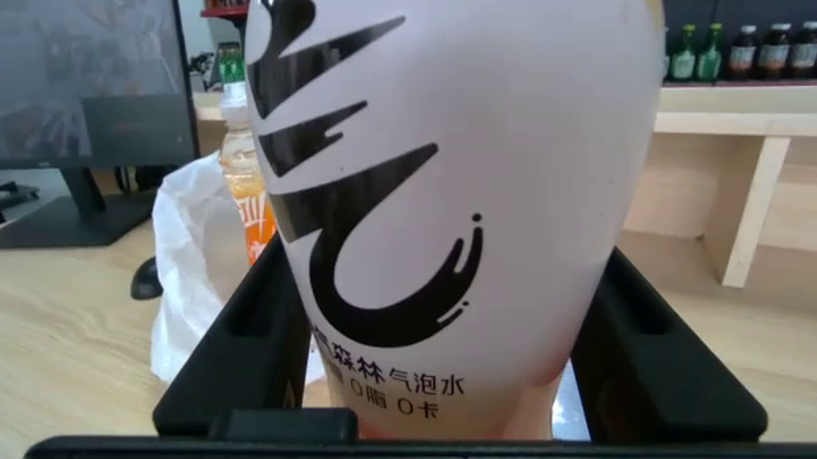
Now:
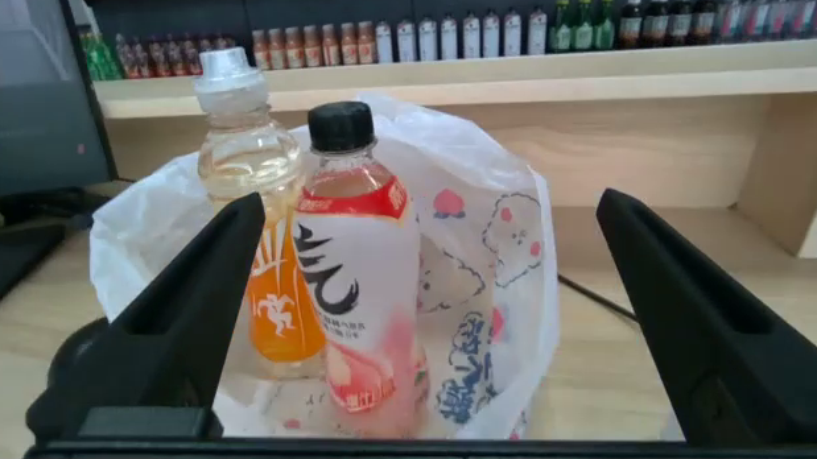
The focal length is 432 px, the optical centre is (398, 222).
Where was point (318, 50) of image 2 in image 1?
hidden
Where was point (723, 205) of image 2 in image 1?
[691, 235]
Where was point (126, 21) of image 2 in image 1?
hidden
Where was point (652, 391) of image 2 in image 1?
hidden
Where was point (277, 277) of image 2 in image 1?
[260, 231]
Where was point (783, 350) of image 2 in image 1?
on the gripper
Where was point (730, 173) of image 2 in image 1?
[698, 205]
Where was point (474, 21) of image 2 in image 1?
hidden
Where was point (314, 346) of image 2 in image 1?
hidden
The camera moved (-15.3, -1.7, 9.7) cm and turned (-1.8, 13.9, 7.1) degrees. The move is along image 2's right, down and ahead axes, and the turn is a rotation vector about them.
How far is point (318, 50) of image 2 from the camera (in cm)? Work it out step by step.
In image 1: hidden, so can't triangulate
Depth ≈ 172.7 cm
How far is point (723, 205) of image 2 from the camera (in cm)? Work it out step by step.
In image 1: (691, 235)
Lens distortion: small
With the camera's turn undone = (691, 235) rotated by (1.8, -13.9, -7.1) degrees = (556, 195)
Parallax in x = 556 - 723 = -167 px
Pixels from centre = 556 - 398 = 158 px
Depth = (focal length * move right - pixels from centre * move ahead) / parallax = (432 * (-15.3) - 158 * 9.7) / (-167) = (-6609.6 - 1532.6) / (-167) = -8142.2 / (-167) = 48.8 cm
